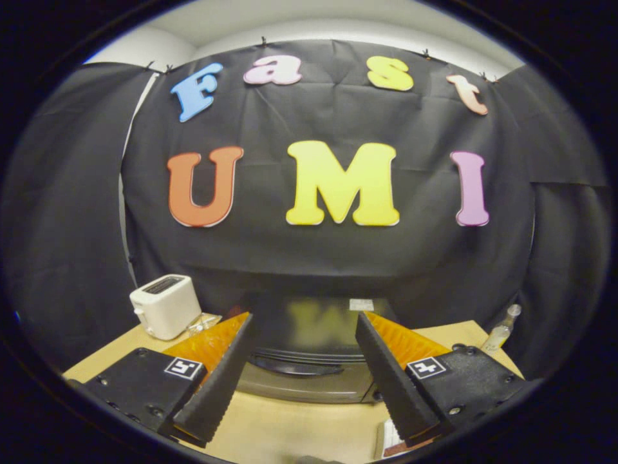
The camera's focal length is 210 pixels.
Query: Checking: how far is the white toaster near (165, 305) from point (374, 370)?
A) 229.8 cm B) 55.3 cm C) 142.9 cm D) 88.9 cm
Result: B
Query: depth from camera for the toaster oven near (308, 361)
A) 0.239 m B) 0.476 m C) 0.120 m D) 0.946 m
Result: A
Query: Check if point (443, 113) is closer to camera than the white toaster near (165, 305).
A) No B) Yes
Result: A
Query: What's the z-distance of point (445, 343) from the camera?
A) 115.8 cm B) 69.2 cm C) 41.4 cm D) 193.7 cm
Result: C
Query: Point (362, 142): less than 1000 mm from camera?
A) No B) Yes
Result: B
